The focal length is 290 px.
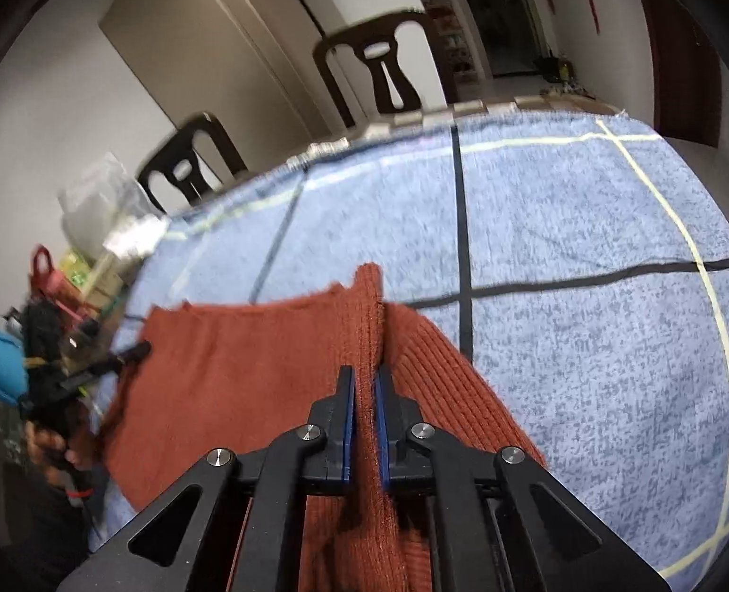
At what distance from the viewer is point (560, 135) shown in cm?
18.3

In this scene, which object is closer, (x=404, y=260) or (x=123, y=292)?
(x=404, y=260)

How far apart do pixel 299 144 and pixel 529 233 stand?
37.30 inches

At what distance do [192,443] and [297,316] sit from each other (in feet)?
0.369

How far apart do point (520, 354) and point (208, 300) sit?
259mm

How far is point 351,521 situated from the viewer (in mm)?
89

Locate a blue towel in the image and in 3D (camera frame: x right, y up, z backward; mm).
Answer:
[575, 222], at (126, 44, -136)

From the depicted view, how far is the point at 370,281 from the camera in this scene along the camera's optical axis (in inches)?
6.04

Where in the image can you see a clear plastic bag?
(102,206)

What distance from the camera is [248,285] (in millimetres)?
233

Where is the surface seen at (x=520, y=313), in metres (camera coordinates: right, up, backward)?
(0.074, -0.008, -0.124)

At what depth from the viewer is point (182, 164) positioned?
2.148 feet

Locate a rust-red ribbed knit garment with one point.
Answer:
(250,363)

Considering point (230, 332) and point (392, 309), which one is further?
point (230, 332)

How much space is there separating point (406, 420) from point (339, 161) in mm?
266

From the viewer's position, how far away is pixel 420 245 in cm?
17.6

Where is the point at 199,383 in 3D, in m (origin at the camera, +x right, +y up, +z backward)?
(-0.119, -0.063, -0.178)

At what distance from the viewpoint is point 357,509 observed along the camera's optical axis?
9.0 cm

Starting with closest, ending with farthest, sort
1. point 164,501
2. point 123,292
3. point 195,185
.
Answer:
point 164,501 → point 123,292 → point 195,185

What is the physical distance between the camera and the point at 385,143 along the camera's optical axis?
0.265 m
